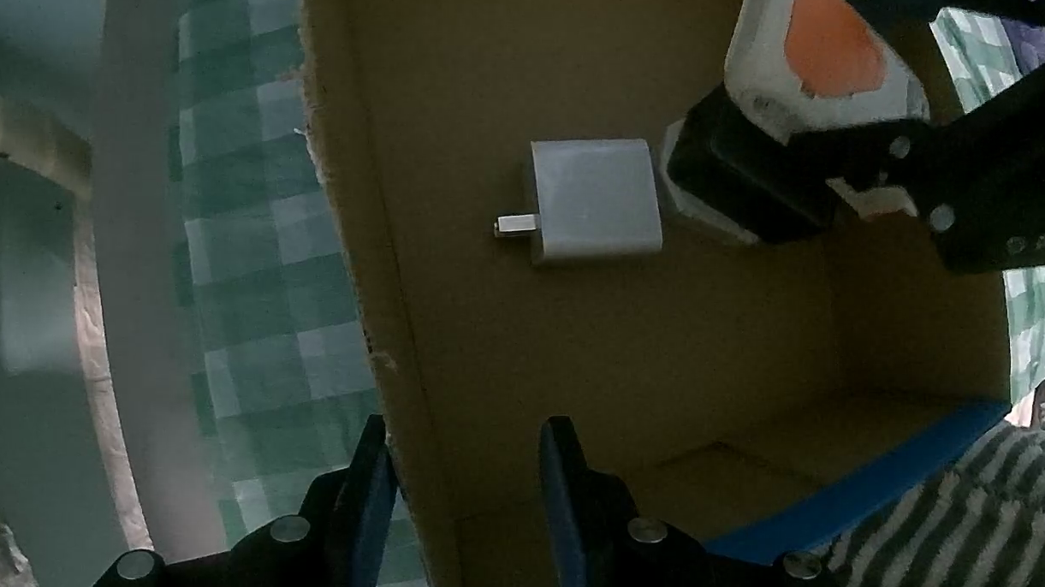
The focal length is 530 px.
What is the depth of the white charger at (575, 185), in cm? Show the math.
Actual size ≈ 4.8 cm
Opposite edges: (572, 140), (581, 261)
Size in pixels = √((581 − 572)² + (261 − 140)²) = 121 px
Distance from the camera = focal length × actual size ÷ size in pixels = 530 × 4.8 ÷ 121 = 21.0 cm
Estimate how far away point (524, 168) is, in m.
0.221
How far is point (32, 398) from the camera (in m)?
0.366
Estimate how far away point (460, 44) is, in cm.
22.8
